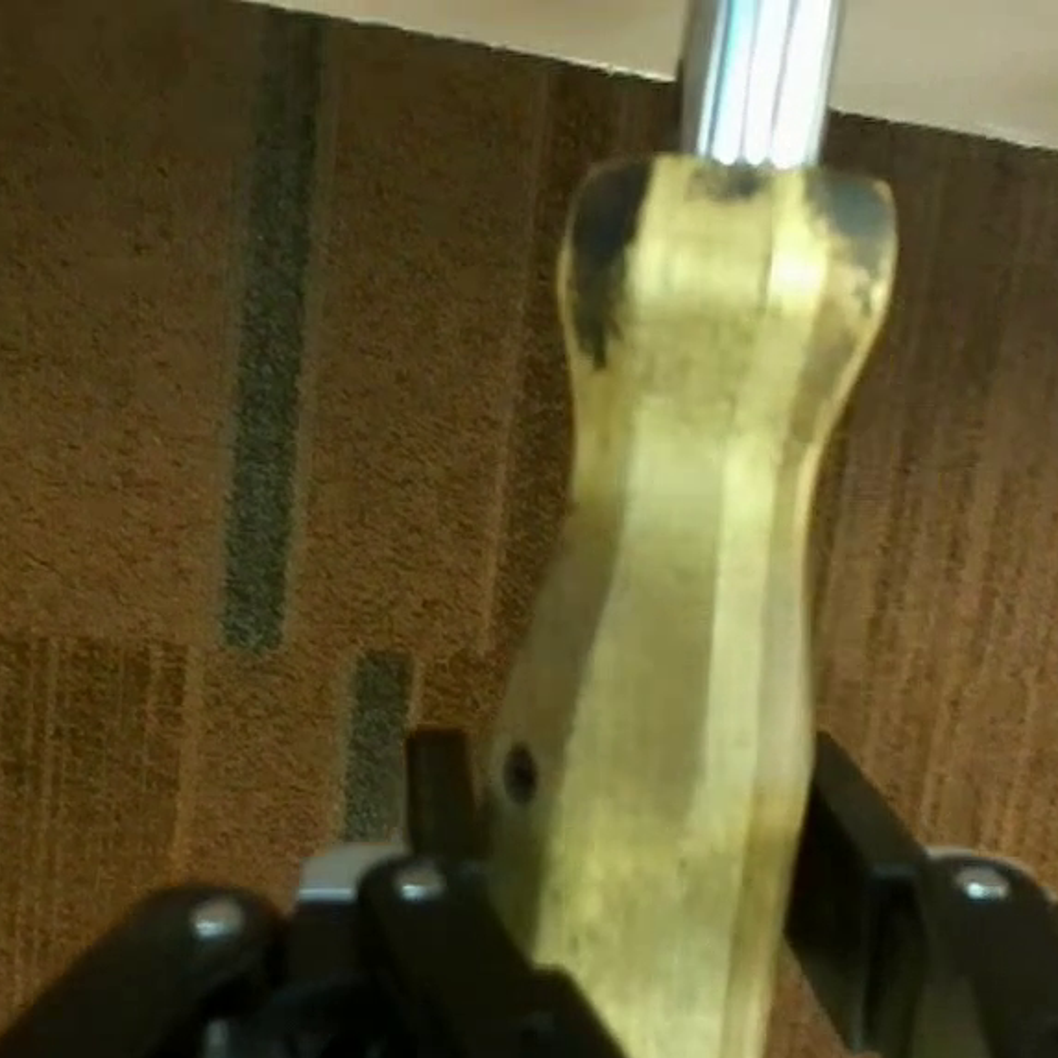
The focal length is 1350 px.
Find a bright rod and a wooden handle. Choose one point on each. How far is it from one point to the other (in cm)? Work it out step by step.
Bright rod: pixel (761, 82), depth ≈ 13.9 cm
Wooden handle: pixel (693, 556), depth ≈ 14.3 cm
Offset across the image ≈ 4.9 cm
Depth offset = 14.3 − 13.9 = 0.4 cm
Distance = √(offset across the image² + depth offset²) = √(4.9² + 0.4²) = 4.9 cm
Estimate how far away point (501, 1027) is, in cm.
9.7
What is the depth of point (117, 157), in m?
0.898
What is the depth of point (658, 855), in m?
0.145
